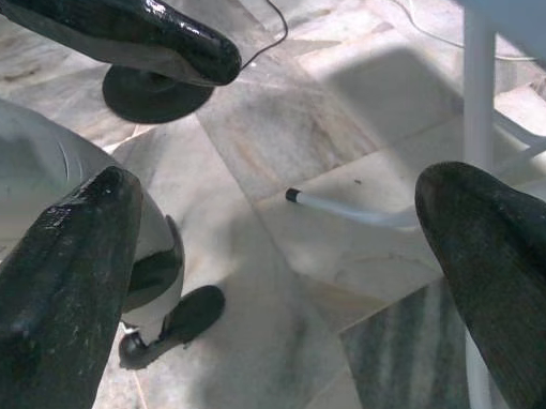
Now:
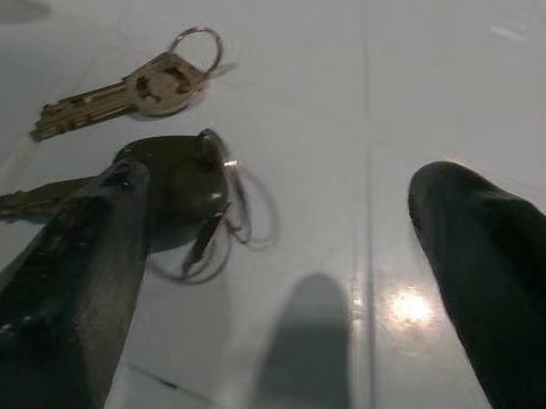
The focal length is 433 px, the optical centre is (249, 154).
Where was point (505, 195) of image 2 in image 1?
on the gripper
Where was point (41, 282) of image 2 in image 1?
on the gripper
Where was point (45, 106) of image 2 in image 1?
out of view
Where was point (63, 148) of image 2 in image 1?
out of view
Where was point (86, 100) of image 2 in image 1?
out of view
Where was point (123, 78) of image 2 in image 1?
out of view
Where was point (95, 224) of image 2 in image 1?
on the gripper
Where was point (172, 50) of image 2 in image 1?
out of view
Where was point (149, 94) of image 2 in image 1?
out of view
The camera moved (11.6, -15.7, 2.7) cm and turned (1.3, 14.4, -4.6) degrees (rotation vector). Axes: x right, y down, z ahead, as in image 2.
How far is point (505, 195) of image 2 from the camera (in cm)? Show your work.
Match in image 1: it moves with the camera, so can't triangulate
Estimated depth ~ 7.8 cm
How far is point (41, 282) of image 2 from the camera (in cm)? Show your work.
Match in image 1: it moves with the camera, so can't triangulate
Estimated depth ~ 6.0 cm
